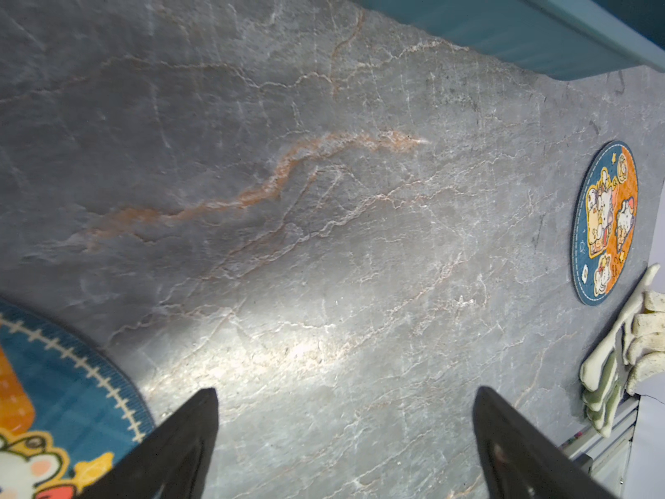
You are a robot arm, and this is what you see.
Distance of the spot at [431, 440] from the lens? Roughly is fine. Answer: Around 22 centimeters
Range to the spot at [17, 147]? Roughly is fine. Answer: Around 9 centimeters
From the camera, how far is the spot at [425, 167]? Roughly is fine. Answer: Around 18 centimeters
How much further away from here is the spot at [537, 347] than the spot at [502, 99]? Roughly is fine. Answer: Around 7 centimeters
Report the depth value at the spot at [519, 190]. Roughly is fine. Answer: Around 23 centimeters
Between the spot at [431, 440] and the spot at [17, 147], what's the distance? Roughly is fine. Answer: Around 28 centimeters
